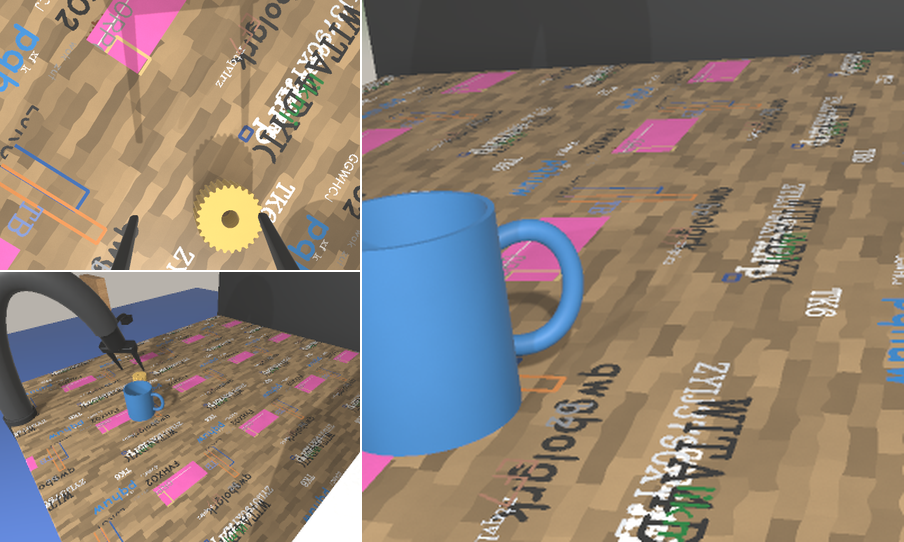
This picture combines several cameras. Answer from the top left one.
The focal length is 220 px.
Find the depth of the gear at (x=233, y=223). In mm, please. 173 mm
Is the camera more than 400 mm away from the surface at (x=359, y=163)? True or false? false
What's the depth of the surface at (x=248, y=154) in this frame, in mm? 192 mm
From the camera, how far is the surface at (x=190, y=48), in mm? 190 mm
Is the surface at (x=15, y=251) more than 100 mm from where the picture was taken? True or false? true
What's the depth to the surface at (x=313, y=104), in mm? 195 mm
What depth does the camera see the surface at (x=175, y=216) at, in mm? 189 mm
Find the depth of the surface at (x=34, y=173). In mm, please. 183 mm
